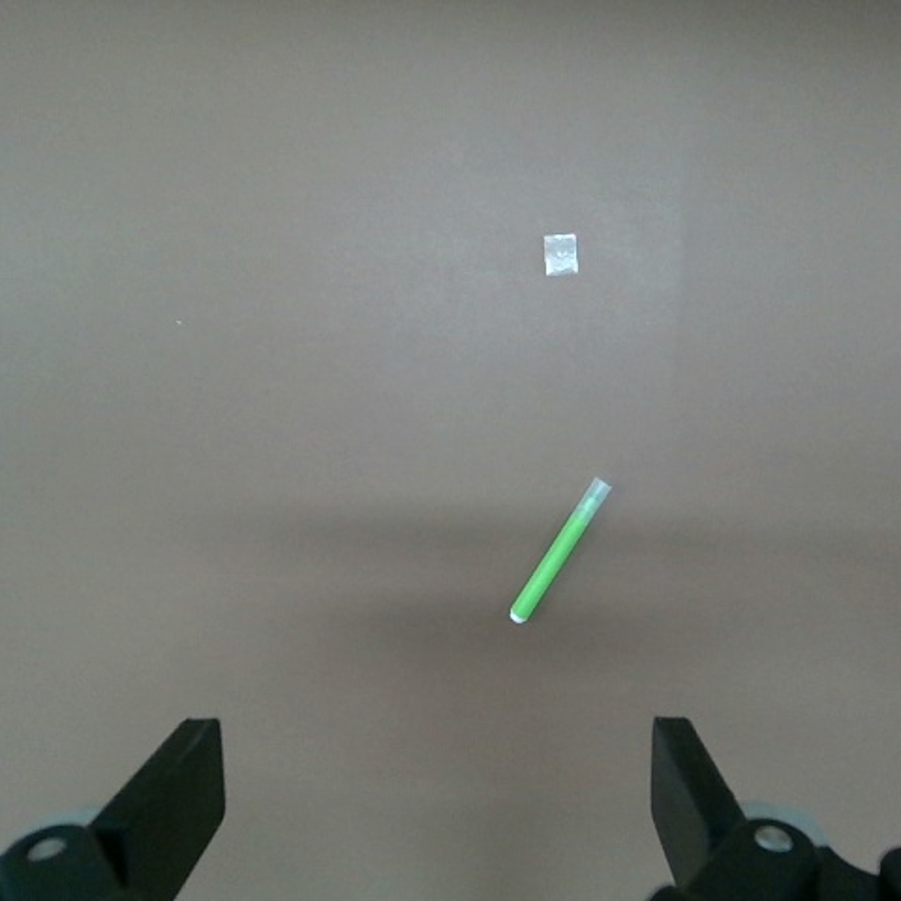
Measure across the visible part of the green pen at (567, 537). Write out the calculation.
Real size ≈ 12.9 cm
Edges: (515, 619), (603, 482)
Size in the image = √((603 - 515)² + (619 - 482)²) = 163 px
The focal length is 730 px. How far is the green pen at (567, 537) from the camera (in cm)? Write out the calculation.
Depth = focal length · real size / size in the image = 730 · 12.9 / 163 = 57.8 cm
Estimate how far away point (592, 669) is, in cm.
59.0
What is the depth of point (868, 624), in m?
0.57
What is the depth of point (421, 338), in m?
0.56
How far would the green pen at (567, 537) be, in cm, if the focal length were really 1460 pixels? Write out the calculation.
Depth = focal length · real size / size in the image = 1460 · 12.9 / 163 = 115.5 cm
